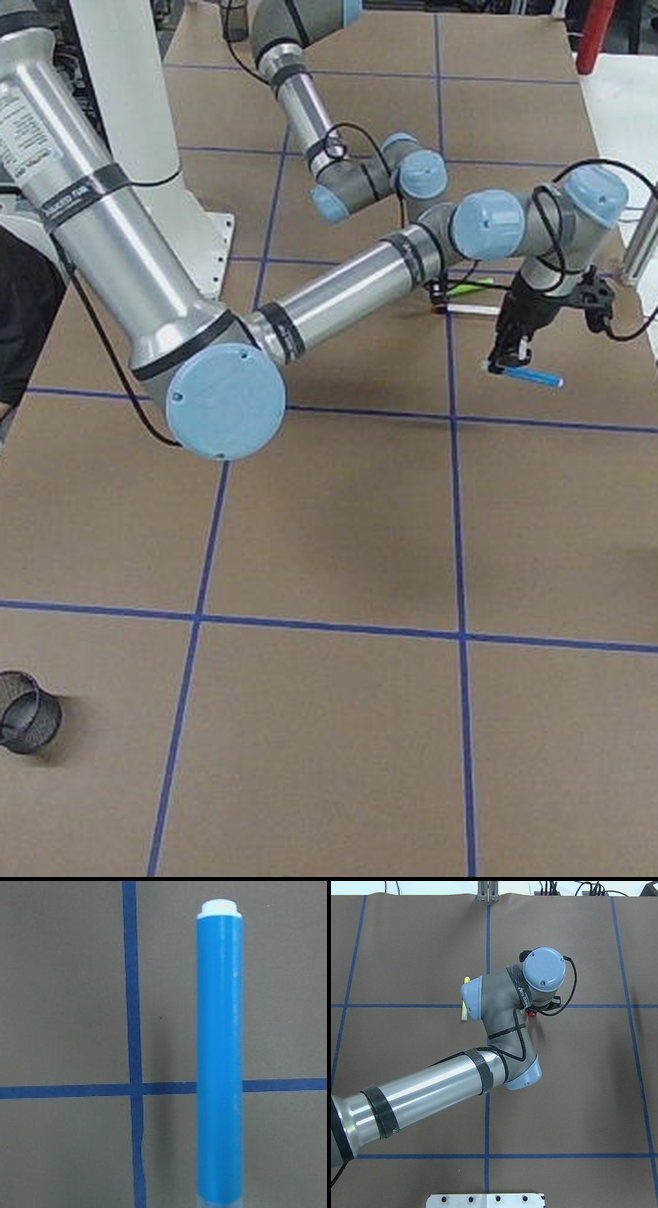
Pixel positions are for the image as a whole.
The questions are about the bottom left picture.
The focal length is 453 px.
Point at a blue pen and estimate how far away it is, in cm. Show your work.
Pixel: (219, 1052)
Edge pixels: (197, 1064), (242, 1063)
Span in the image = sqrt((242 - 197)^2 + (1064 - 1063)^2) = 45 px
Real span: about 1.4 cm
Depth = focal length * real span / span in the image = 453 * 1.4 / 45 = 14.1 cm
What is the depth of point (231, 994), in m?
0.134
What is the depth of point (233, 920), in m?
0.133
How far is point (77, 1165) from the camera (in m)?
0.367
